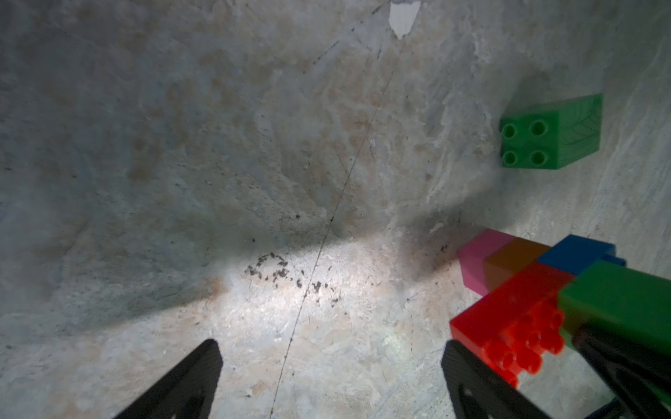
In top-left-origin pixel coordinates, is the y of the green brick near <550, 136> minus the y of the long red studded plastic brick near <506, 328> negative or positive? Negative.
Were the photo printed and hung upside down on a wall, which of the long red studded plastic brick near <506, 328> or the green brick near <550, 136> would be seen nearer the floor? The green brick.
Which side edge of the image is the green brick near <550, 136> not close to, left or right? Left.
